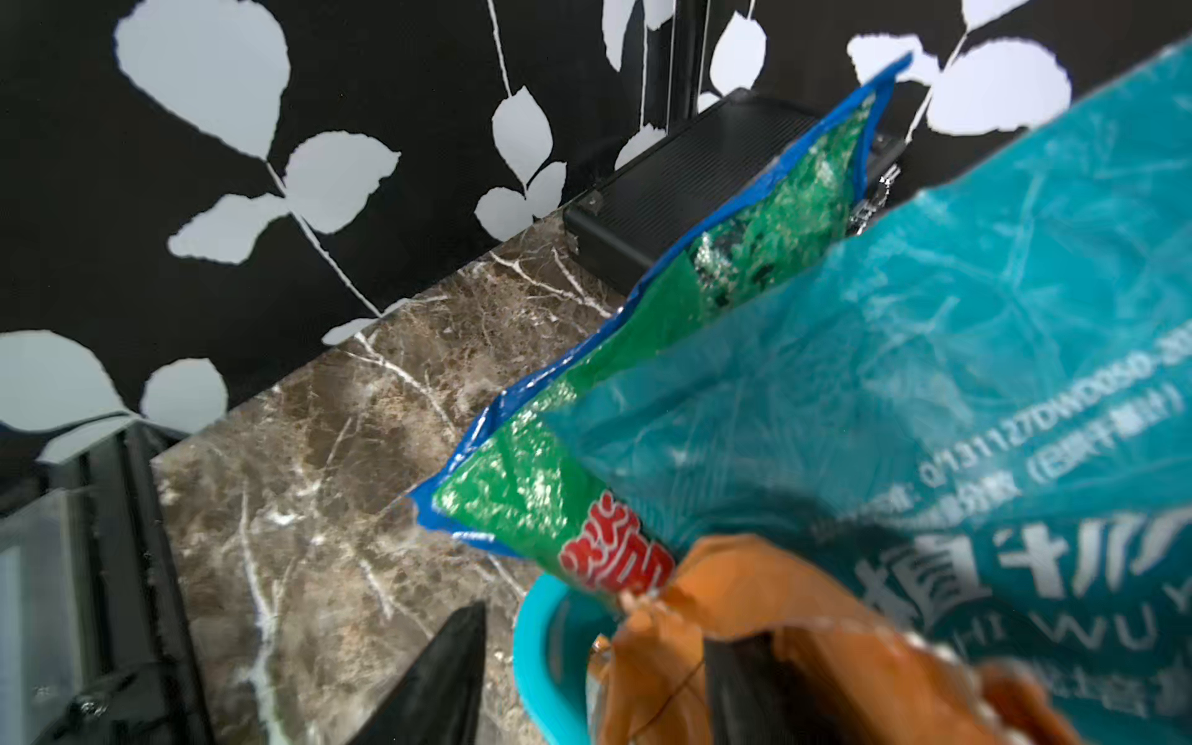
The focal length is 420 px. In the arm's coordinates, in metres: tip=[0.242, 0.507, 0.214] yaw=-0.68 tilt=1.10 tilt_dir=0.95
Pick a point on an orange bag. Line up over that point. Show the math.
Orange bag: pixel (743, 600)
Spot straight below the gripper: (625, 679)
Error right in the picture ≈ 0.028 m
Error up in the picture ≈ -0.002 m
Picture right, in the arm's axes = (cos(yaw), sin(yaw)) = (cos(-0.68), sin(-0.68)) = (0.778, -0.629)
Picture up, in the arm's axes = (-sin(yaw), cos(yaw)) = (0.629, 0.778)
Move = error right × picture right + error up × picture up = 0.028 × (0.778, -0.629) + (-0.002) × (0.629, 0.778) = (0.021, -0.019) m
Target = tip + move = (0.242, 0.507) + (0.021, -0.019) = (0.263, 0.488) m
Length of the move = √(0.021² + (-0.019)²) = 0.028 m
Already lined up (within 0.02 m)? 0.028 ≥ 0.02, so no
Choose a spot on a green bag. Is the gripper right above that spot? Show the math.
Green bag: pixel (743, 259)
Spot straight below the gripper: (625, 679)
Error right in the picture ≈ 0.045 m
Error up in the picture ≈ 0.081 m
Picture right, in the arm's axes = (cos(yaw), sin(yaw)) = (cos(-0.68), sin(-0.68)) = (0.778, -0.629)
Picture up, in the arm's axes = (-sin(yaw), cos(yaw)) = (0.629, 0.778)
Move = error right × picture right + error up × picture up = 0.045 × (0.778, -0.629) + 0.081 × (0.629, 0.778) = (0.086, 0.035) m
Target = tip + move = (0.242, 0.507) + (0.086, 0.035) = (0.328, 0.542) m
Length of the move = √(0.086² + 0.035²) = 0.093 m
Lined up (within 0.02 m)? 0.093 ≥ 0.02, so no
